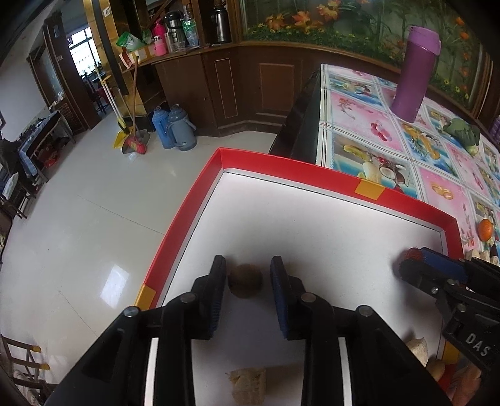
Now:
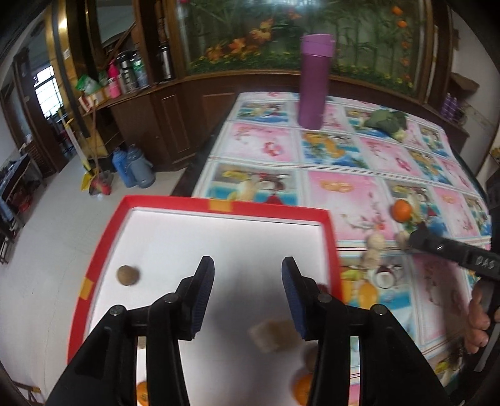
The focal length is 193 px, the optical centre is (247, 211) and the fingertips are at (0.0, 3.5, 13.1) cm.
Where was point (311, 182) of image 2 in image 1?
[423, 180]
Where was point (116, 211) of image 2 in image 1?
[204, 170]
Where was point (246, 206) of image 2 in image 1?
[394, 198]
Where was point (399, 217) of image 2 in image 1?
[484, 236]
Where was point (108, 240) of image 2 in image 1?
[194, 203]
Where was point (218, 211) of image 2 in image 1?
[361, 196]
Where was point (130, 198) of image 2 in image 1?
[225, 155]
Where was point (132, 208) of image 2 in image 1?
[225, 168]
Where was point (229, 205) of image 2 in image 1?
[380, 192]
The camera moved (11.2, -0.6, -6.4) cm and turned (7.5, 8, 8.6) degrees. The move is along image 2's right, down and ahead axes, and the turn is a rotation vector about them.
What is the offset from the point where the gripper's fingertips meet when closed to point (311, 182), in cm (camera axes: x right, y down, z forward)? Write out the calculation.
In image 1: (423, 180)
Lens distortion: too large to triangulate
Depth by eye ~ 28.1 cm
Right of the camera ~ 9.7 cm
Down from the camera ~ -4.5 cm
From the fingertips = (right, down, depth) - fingertips = (9.7, -4.5, 28.1) - (0.0, 3.5, 13.1) = (9.7, -8.0, 15.0) cm
Between the fingers? no
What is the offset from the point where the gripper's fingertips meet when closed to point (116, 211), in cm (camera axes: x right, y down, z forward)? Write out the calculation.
In image 1: (204, 170)
Lens distortion: too large to triangulate
Depth by eye ~ 20.6 cm
Right of the camera ~ -16.9 cm
Down from the camera ~ 0.0 cm
From the fingertips = (right, down, depth) - fingertips = (-16.9, 0.0, 20.6) - (0.0, 3.5, 13.1) = (-16.9, -3.5, 7.5) cm
Between the fingers? no
